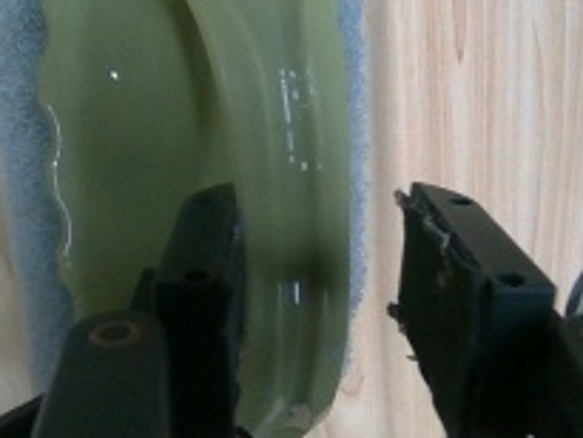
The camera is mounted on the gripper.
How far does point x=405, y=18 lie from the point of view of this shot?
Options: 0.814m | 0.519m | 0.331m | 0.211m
0.211m
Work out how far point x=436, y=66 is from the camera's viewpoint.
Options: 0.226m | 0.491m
0.226m
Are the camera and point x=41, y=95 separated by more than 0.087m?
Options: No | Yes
Yes
